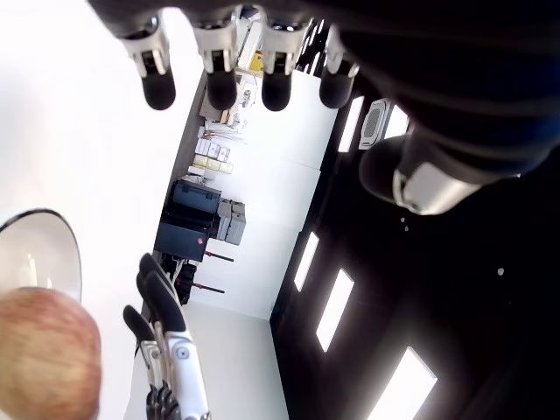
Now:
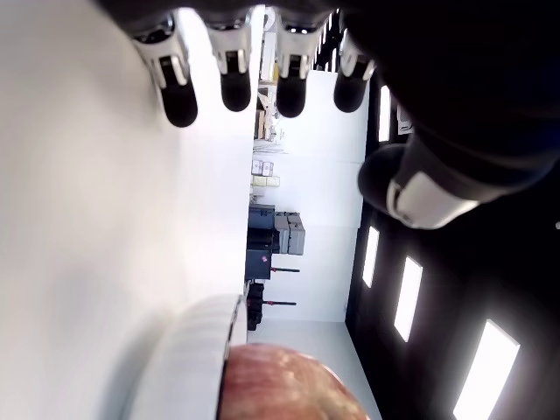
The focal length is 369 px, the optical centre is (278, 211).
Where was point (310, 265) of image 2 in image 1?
[246, 257]
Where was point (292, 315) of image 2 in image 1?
[219, 303]
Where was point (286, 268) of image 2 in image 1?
[221, 255]
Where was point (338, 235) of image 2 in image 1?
[278, 234]
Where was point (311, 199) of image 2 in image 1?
[259, 193]
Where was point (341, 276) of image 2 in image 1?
[273, 274]
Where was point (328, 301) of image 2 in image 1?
[256, 296]
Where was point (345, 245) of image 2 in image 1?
[283, 245]
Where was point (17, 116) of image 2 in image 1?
out of view
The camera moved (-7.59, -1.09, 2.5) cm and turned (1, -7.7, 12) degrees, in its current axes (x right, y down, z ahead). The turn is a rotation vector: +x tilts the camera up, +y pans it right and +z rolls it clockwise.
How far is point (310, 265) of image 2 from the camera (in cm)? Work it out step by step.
Match in image 1: (246, 257)
Lens distortion: small
Corrected for the turn = (246, 257) rotated by (-1, 7.7, -12) degrees = (306, 264)
Shift in x = 306 - 310 = -4 px, too small to triangulate
Estimated depth: about 492.4 cm
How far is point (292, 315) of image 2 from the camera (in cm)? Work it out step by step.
Match in image 1: (219, 303)
Lens distortion: small
Corrected for the turn = (219, 303) rotated by (-1, 7.7, -12) degrees = (289, 314)
Shift in x = 289 - 292 = -3 px, too small to triangulate
Estimated depth: about 515.4 cm
